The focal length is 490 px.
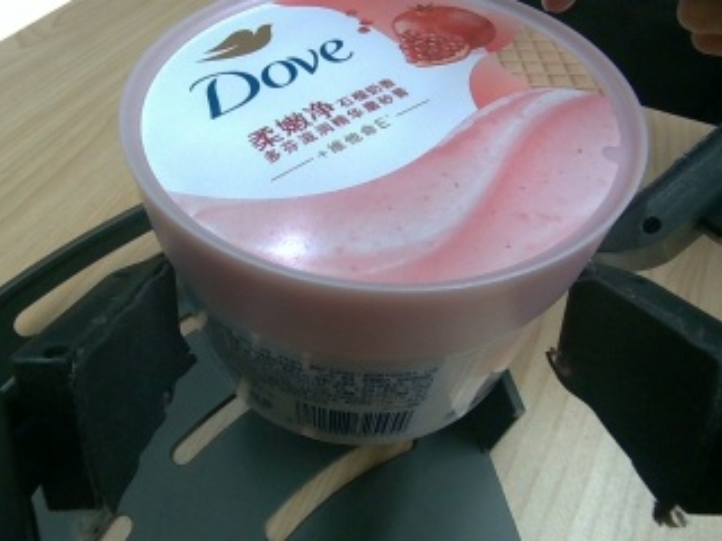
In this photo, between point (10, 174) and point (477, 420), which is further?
point (10, 174)

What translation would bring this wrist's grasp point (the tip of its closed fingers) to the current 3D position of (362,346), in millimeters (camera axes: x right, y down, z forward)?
(-2, 4, -46)

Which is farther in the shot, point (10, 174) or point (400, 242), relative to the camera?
point (10, 174)

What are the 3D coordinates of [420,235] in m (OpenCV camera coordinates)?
(0.008, -0.005, 0.064)

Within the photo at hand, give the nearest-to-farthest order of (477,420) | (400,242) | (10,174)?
(400,242) → (477,420) → (10,174)

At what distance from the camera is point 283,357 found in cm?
7.4

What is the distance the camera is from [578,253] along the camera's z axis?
0.067 meters

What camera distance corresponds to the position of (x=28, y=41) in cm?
30.7

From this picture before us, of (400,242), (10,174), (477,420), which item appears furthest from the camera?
(10,174)

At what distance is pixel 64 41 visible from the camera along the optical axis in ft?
1.009

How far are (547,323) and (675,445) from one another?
0.131 m

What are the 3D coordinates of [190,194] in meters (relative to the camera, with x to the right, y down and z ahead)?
(-0.024, -0.011, 0.067)

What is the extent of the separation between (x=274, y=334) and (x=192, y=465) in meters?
0.112

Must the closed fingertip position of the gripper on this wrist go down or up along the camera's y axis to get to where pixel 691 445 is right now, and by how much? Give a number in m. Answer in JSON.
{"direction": "down", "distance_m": 0.017}

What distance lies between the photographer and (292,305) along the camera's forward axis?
6.3 cm

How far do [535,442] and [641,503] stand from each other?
0.114 feet

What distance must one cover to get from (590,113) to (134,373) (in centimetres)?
8.4

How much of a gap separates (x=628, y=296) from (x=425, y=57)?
0.172ft

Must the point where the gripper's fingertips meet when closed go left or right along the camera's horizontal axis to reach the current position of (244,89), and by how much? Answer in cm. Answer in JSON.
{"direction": "left", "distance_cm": 2.1}

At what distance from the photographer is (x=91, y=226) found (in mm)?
216

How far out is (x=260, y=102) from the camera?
79 mm

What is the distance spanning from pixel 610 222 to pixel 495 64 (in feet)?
0.119

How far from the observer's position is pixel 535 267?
63 mm

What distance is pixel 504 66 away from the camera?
88 mm

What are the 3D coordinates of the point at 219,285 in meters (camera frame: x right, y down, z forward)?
(-0.020, 0.002, 0.068)

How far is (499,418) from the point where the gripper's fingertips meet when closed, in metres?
0.063

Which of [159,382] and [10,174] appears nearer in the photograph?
[159,382]
